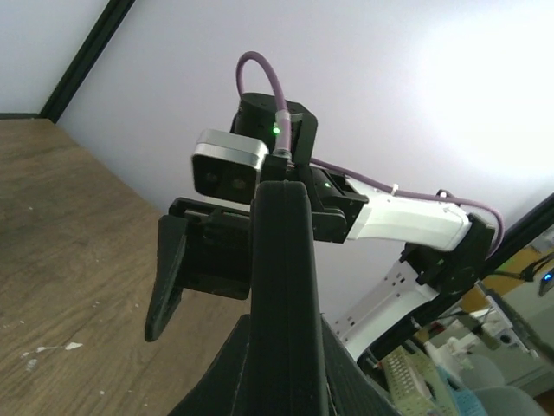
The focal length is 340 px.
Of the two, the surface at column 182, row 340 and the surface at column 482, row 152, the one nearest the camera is the surface at column 182, row 340.
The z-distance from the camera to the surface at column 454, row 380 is 126 cm.
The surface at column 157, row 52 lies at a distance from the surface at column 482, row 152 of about 77 cm.
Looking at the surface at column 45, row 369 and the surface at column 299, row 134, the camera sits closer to the surface at column 299, row 134.
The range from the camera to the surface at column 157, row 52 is 78 cm.
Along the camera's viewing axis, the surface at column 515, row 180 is 76 cm out.
